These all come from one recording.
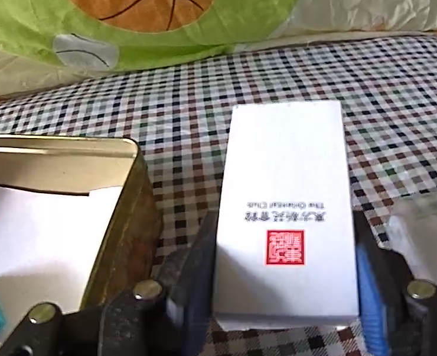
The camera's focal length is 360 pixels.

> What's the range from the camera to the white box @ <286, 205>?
about 10.6 centimetres
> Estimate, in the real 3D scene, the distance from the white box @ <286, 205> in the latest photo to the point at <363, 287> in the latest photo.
about 3.3 centimetres
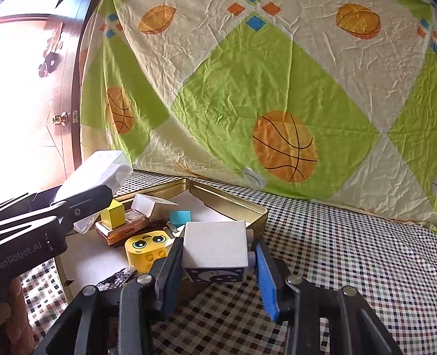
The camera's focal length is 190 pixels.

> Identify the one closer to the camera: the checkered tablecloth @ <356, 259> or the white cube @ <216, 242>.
the white cube
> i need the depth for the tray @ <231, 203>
about 33.6 centimetres
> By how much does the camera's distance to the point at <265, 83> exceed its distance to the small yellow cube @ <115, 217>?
about 16.6 centimetres
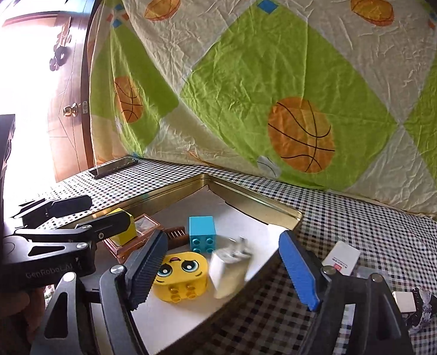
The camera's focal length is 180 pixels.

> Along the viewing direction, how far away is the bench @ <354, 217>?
about 29.0 centimetres
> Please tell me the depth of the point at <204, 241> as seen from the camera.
about 20.8 centimetres
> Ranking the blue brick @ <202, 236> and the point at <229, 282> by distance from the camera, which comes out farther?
the blue brick @ <202, 236>
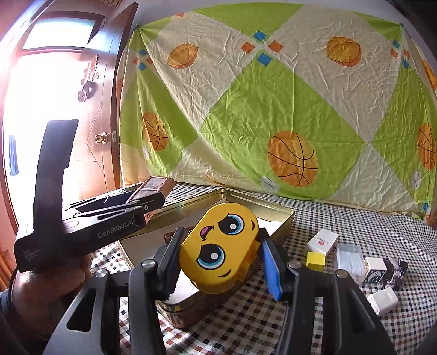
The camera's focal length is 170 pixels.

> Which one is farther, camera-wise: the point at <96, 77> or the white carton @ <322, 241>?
the point at <96, 77>
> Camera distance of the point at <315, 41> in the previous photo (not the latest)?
about 26.1 centimetres
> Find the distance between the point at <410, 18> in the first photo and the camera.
about 35.3 centimetres
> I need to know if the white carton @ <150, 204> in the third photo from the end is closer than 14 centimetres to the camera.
no
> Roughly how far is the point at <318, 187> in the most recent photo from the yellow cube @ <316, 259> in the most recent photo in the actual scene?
about 29.5 centimetres
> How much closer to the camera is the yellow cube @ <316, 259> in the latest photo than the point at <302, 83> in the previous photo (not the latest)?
10.5 centimetres
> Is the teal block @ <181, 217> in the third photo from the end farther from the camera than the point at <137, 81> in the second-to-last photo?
no
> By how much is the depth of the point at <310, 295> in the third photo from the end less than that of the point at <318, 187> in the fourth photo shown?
37.5 centimetres
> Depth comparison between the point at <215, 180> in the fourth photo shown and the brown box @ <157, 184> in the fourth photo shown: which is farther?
the point at <215, 180> in the fourth photo shown
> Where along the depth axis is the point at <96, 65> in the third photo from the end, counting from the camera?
about 53.1 centimetres
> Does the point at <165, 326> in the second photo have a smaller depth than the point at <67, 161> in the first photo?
yes
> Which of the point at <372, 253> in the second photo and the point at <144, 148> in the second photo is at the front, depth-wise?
the point at <372, 253> in the second photo
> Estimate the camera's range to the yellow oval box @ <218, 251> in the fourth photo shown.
about 9.4 centimetres
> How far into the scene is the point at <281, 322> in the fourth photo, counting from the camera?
about 13.4 centimetres
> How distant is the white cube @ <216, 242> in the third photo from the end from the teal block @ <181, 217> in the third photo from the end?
about 17.9 centimetres
